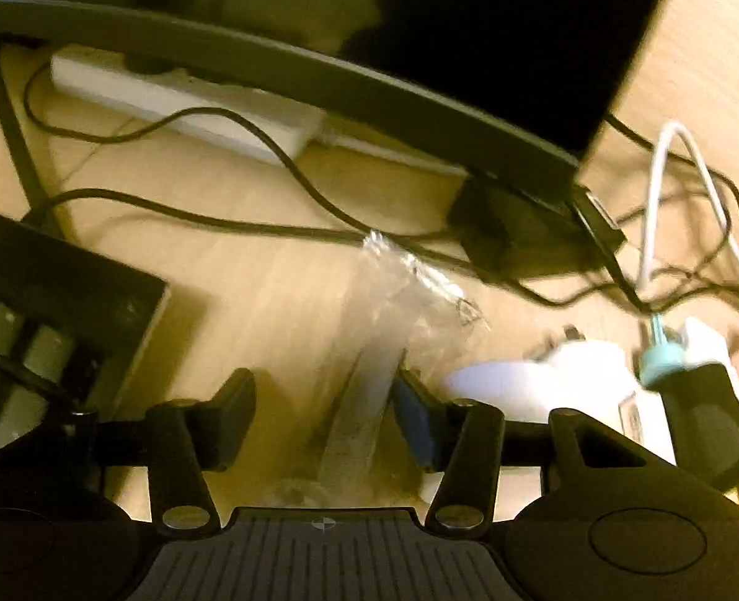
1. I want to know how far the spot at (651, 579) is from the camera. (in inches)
1.8
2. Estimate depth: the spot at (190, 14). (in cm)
12.0
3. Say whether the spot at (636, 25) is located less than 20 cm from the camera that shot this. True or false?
True
